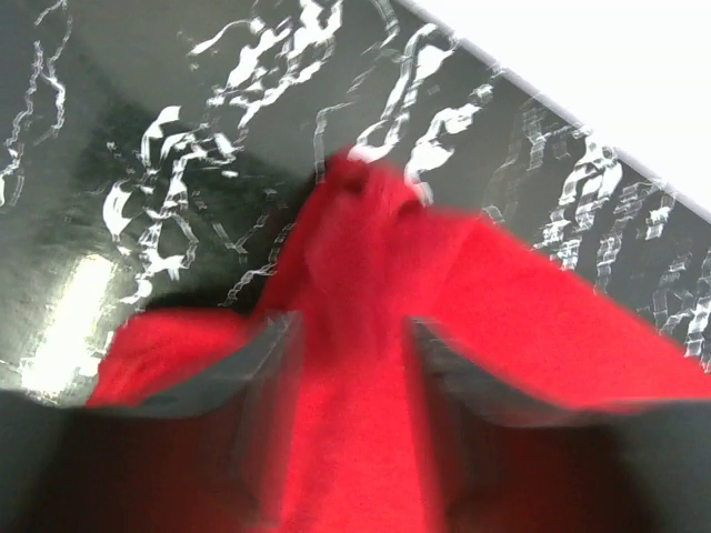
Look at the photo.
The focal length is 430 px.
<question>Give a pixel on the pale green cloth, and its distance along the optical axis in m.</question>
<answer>I'd need a view that shows the pale green cloth, and this one doesn't.</answer>
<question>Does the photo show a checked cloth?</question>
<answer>Nope.</answer>
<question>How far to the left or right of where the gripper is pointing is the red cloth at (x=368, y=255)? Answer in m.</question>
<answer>Approximately 0.008 metres right.</answer>
